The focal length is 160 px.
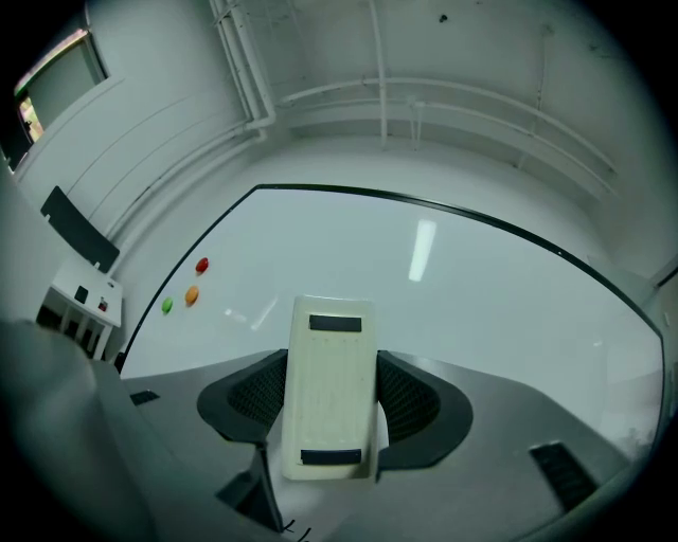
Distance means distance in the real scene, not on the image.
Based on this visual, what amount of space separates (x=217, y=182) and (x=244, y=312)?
189.3 centimetres

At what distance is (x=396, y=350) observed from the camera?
118 mm

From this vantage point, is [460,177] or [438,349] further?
[460,177]

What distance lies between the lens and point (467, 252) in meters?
0.151

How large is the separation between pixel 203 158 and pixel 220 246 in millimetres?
1695

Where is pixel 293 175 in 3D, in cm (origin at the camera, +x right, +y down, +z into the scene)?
(-33.6, -74.8, 111.7)

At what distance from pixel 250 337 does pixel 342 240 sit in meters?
0.154

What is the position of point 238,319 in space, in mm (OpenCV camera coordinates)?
(-115, 56, 166)

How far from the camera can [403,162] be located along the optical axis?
1.005 metres

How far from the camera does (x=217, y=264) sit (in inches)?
9.21

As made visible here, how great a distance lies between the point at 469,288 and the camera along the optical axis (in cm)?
13.0

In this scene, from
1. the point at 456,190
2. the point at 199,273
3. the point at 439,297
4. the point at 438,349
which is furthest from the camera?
the point at 456,190

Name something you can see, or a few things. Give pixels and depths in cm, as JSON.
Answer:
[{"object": "eraser", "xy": [328, 386], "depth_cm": 7.6}]

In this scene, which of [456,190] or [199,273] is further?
[456,190]

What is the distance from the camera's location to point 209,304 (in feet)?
0.621

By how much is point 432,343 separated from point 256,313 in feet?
0.578

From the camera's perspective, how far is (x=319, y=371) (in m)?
0.079

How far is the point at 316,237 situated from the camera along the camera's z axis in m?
0.212
